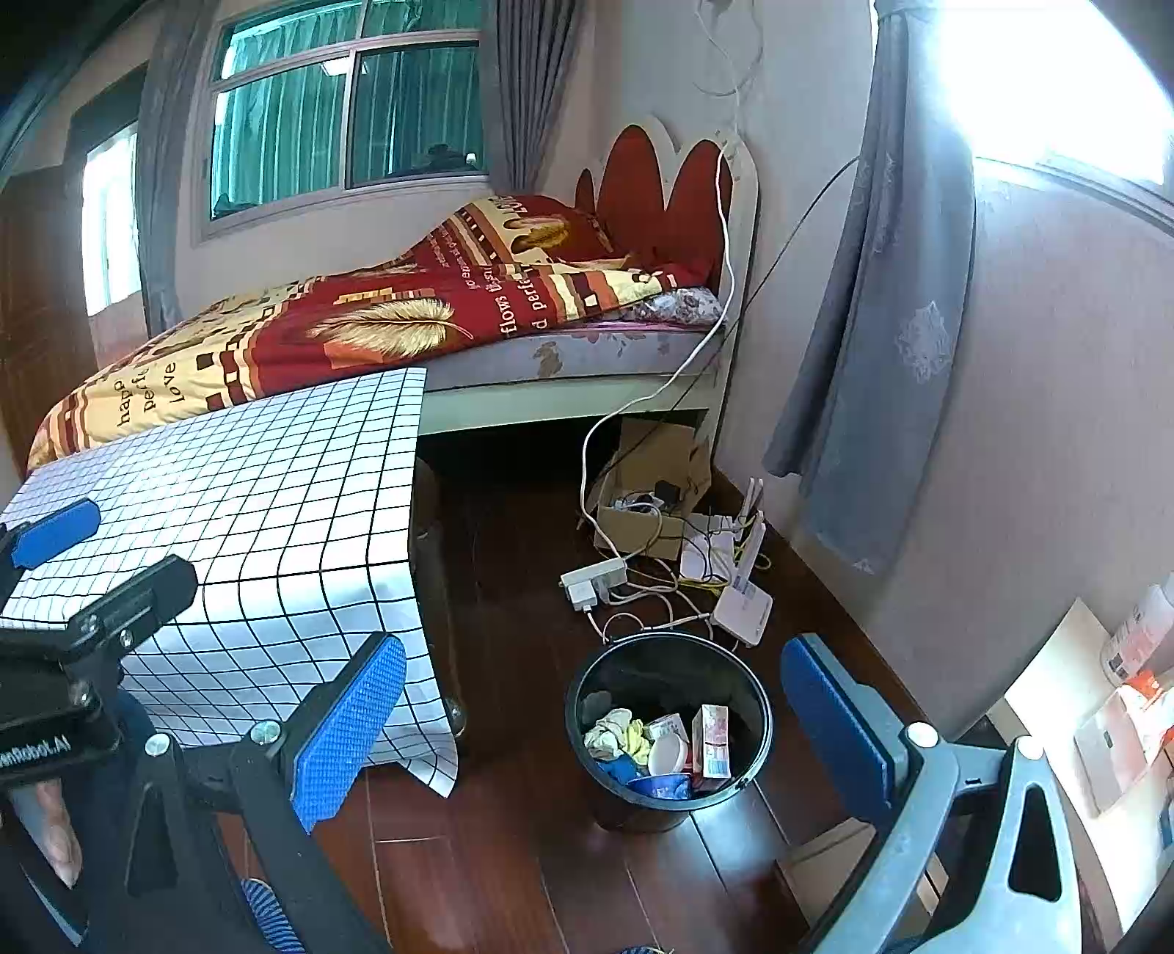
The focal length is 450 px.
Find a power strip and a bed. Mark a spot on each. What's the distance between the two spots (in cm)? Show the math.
Power strip: pixel (593, 579), depth: about 88.5 cm
Bed: pixel (382, 323), depth: about 75.5 cm
Gap in the image plane: about 64.5 cm
Depth gap = 88.5 - 75.5 = 13.0 cm
Distance = sqrt(gap in the image plane^2 + depth gap^2) = sqrt(64.5^2 + 13.0^2) = 65.8 cm
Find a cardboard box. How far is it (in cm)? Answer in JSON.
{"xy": [646, 505], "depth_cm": 99.9}
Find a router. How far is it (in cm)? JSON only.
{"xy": [742, 607], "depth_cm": 85.4}
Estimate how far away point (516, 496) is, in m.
1.201
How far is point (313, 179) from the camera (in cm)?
146.2
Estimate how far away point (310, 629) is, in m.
0.351
